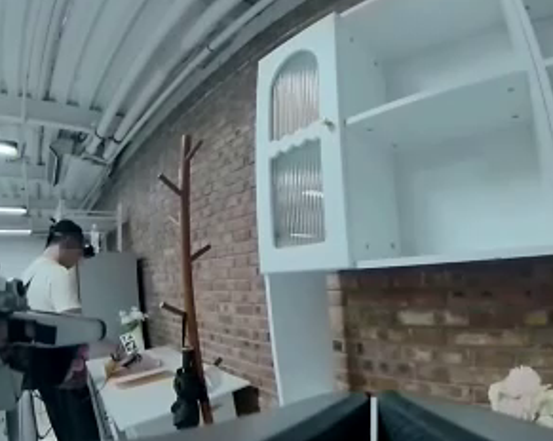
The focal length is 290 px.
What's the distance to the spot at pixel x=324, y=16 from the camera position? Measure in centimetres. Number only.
117.3
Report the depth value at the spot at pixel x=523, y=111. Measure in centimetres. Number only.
45.0
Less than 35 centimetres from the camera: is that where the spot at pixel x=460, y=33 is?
No.
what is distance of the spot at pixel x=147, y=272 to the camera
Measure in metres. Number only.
2.483
